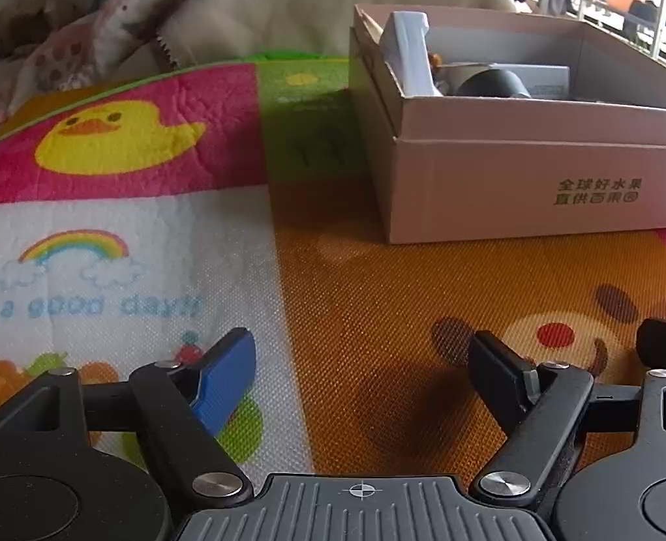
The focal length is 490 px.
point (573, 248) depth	20.9 centimeters
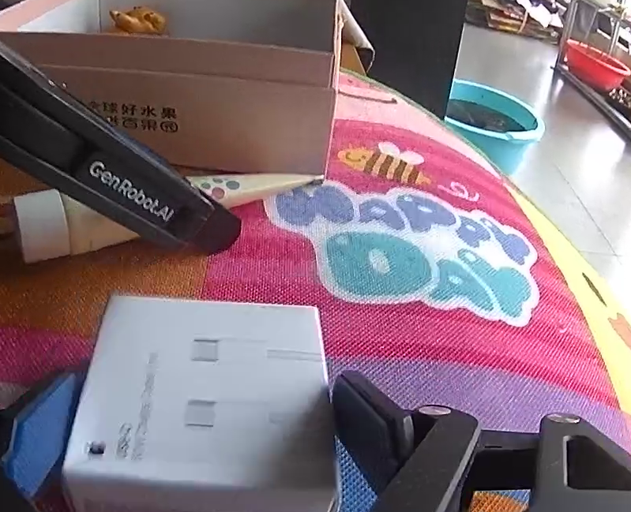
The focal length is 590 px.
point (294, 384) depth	13.7 centimeters
